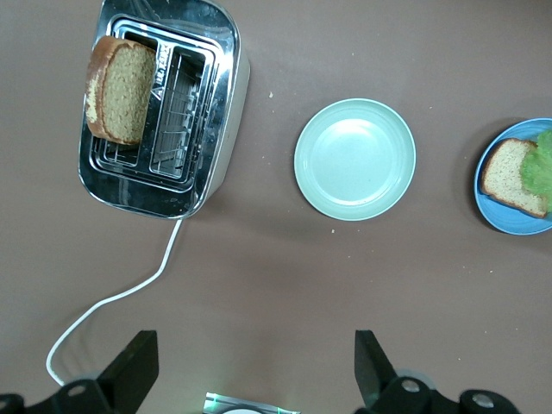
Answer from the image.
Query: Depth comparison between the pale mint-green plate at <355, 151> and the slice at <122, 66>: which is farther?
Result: The pale mint-green plate
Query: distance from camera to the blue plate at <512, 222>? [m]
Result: 0.587 metres
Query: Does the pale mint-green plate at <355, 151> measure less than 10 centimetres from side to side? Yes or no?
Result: No
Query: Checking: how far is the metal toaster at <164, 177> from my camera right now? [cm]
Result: 38.6 centimetres
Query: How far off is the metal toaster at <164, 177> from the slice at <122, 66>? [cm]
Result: 12.1 centimetres
